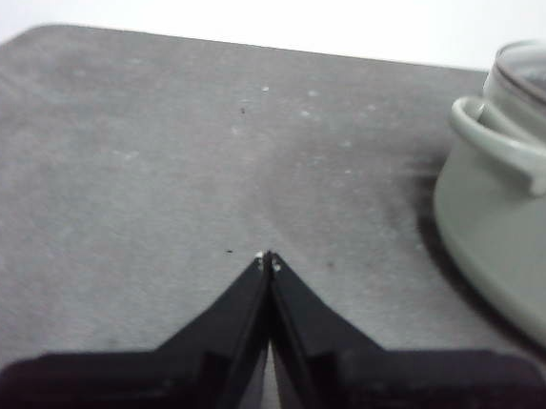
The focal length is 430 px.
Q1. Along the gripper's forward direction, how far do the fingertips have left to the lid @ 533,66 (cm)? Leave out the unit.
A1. 22.5

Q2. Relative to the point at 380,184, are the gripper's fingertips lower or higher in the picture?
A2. Lower.

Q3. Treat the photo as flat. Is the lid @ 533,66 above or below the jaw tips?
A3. Above.

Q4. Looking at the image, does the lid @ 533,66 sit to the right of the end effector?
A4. Yes.

